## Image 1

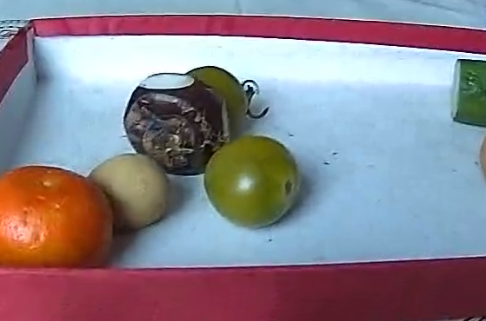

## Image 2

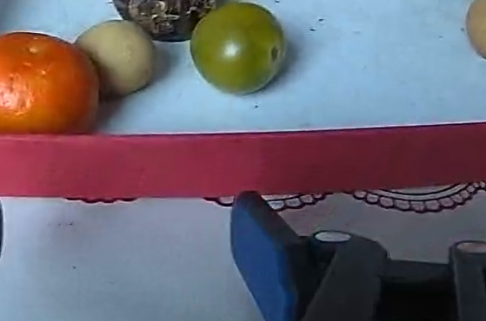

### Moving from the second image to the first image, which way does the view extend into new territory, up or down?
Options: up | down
up

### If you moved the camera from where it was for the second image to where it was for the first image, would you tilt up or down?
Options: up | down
up

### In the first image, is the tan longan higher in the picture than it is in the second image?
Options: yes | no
no

